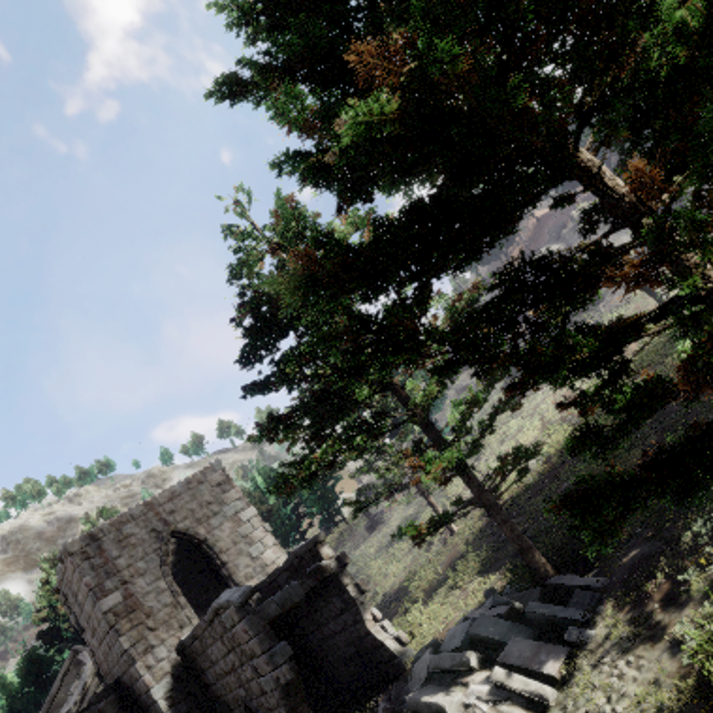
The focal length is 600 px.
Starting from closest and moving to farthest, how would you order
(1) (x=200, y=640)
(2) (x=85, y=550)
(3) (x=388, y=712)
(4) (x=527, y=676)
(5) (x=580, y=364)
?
(5) (x=580, y=364)
(4) (x=527, y=676)
(3) (x=388, y=712)
(1) (x=200, y=640)
(2) (x=85, y=550)

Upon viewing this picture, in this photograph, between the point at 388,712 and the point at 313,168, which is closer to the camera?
the point at 313,168

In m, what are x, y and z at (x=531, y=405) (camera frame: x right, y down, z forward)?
(8.75, 2.56, 30.91)

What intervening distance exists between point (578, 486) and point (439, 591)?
14.6m

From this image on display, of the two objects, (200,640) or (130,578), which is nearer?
(200,640)

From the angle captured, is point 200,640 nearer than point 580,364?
No

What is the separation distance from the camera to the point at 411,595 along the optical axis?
20.3 m

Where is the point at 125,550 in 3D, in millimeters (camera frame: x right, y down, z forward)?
(-7430, 6222, 18708)

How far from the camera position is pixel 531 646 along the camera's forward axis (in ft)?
34.6

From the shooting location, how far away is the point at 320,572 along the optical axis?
1601 cm

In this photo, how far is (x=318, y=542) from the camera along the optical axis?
16446 mm

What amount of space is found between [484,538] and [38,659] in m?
51.1

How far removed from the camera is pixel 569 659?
32.7 ft

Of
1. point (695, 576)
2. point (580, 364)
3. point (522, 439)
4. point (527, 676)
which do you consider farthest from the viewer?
point (522, 439)

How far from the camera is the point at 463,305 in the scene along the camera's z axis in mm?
12672

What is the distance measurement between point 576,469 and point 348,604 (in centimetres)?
735

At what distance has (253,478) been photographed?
68.7 metres

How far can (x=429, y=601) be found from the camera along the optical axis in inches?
763

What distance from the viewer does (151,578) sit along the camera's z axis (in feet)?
60.9

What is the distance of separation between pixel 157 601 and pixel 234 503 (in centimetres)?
420

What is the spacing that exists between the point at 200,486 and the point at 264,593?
4350 mm

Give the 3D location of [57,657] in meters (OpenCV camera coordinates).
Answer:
(-23.83, 23.97, 46.05)

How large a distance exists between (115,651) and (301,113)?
63.1 ft
